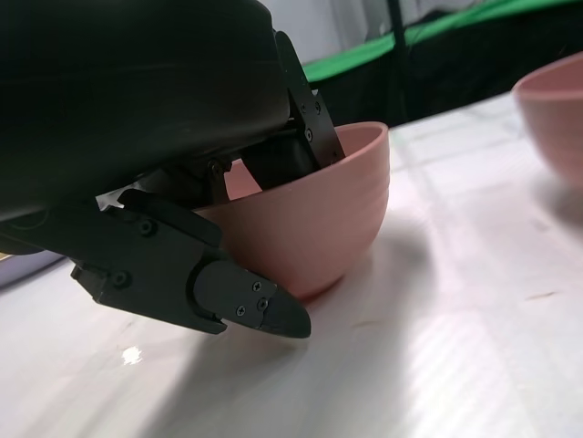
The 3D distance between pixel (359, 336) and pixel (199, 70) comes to 11 cm.
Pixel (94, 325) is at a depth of 22 cm.
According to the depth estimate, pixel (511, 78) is 73 cm from the camera.
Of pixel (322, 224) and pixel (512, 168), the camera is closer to pixel (322, 224).
